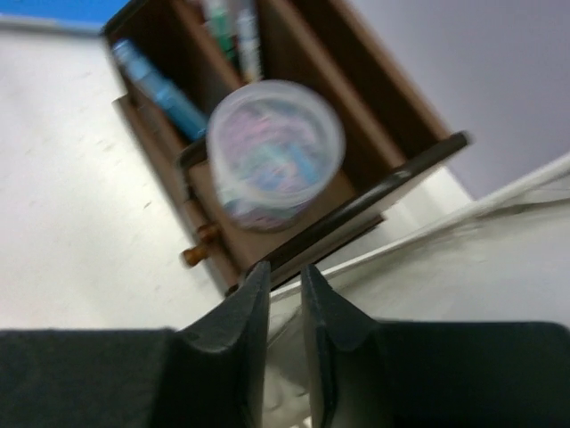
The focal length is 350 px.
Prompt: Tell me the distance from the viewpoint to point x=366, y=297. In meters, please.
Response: Roughly 0.268 m

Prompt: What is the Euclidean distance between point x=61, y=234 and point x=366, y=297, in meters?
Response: Roughly 0.233 m

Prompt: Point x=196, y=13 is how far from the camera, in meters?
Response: Roughly 0.208 m

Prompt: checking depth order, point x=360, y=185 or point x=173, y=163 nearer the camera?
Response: Point x=360, y=185

